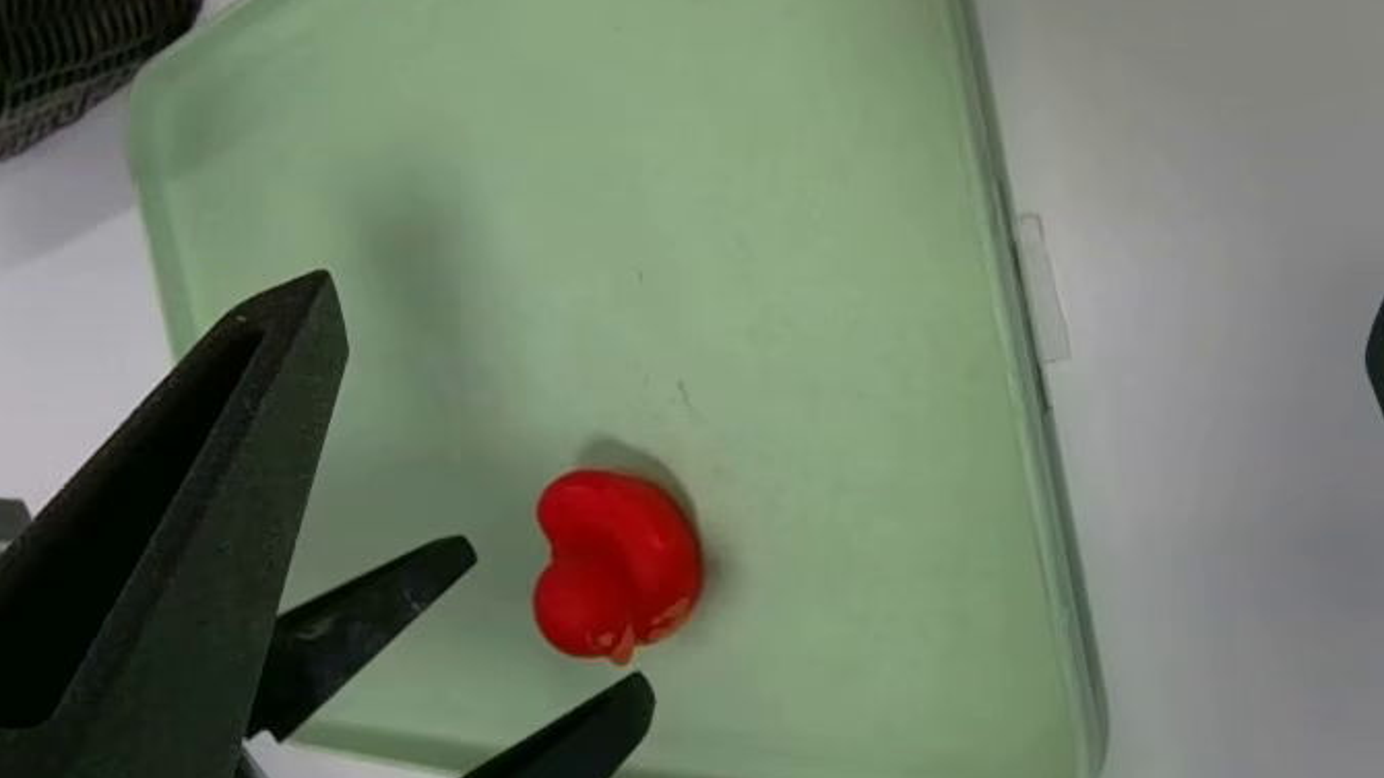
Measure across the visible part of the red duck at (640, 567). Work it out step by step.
Physical size ~ 3.9 cm
Edge pixels: (549, 563), (702, 570)
Size in pixels = sqrt((702 - 549)**2 + (570 - 563)**2) = 153 px
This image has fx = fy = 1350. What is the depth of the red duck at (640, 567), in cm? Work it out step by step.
Distance from the camera = focal length * physical size / size in pixels = 1350 * 3.9 / 153 = 34.4 cm
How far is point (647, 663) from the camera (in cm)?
37.7
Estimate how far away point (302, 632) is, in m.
0.354
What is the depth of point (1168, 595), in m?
0.266
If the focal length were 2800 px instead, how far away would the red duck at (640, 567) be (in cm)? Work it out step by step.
Distance from the camera = focal length * physical size / size in pixels = 2800 * 3.9 / 153 = 71.4 cm
